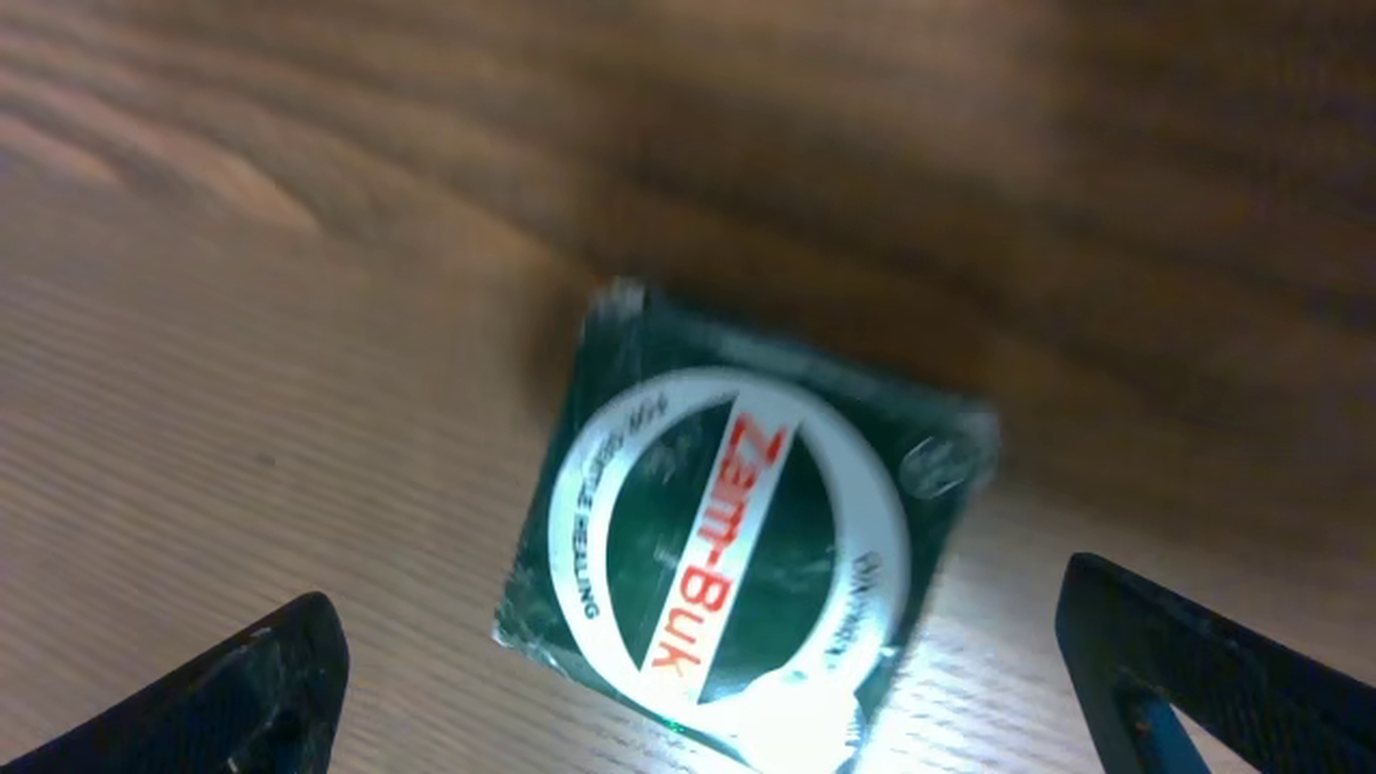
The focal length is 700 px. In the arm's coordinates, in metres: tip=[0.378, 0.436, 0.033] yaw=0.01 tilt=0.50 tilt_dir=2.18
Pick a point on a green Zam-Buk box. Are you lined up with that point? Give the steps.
Green Zam-Buk box: at (740, 527)
Spot straight below the gripper: (704, 610)
Offset right in the picture ≈ 0.005 m
Offset up in the picture ≈ 0.014 m
Picture right, in the arm's axes = (cos(yaw), sin(yaw)) = (cos(0.01), sin(0.01)) = (1.000, 0.010)
Picture up, in the arm's axes = (-sin(yaw), cos(yaw)) = (-0.010, 1.000)
Move = offset right * picture right + offset up * picture up = 0.005 * (1.000, 0.010) + 0.014 * (-0.010, 1.000) = (0.005, 0.014) m
Goal = tip + move = (0.378, 0.436) + (0.005, 0.014) = (0.383, 0.450) m
Distance to move = sqrt(0.005^2 + 0.014^2) = 0.015 m
Lined up (within 0.02 m)? 0.015 < 0.02, so yes
